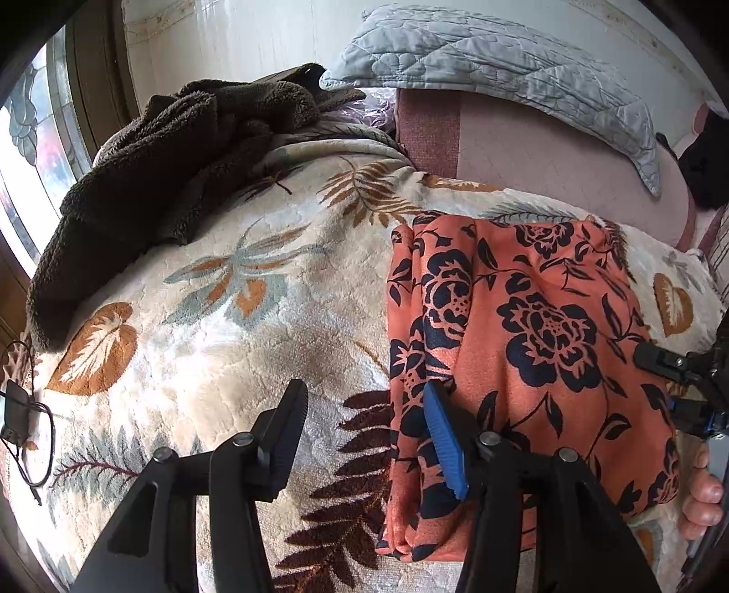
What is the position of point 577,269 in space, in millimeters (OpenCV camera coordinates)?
(173, -36, 176)

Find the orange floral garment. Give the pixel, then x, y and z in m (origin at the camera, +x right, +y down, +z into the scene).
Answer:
(524,347), at (0.081, 0.017, 0.124)

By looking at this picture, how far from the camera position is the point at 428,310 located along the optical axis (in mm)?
150

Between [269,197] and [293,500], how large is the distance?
0.33 meters

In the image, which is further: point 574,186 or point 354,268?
point 574,186

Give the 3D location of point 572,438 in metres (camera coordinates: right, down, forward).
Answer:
(0.103, 0.061, 0.100)

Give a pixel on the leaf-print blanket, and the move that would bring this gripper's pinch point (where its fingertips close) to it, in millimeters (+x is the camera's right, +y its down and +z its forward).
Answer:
[205, 329], offset (-126, -23, 68)

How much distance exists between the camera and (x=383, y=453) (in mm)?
150

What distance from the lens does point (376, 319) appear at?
0.689ft

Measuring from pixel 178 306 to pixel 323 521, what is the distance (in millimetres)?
212

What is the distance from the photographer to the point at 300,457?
0.14m

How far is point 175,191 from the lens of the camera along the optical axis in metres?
0.27

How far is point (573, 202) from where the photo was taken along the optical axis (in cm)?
37.9

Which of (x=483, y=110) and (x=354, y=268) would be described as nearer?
(x=354, y=268)

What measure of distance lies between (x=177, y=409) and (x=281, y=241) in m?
0.18

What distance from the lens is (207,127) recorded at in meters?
0.27

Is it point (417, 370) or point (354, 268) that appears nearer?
point (417, 370)

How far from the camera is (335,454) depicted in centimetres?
14.4

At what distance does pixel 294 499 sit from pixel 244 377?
2.99 inches
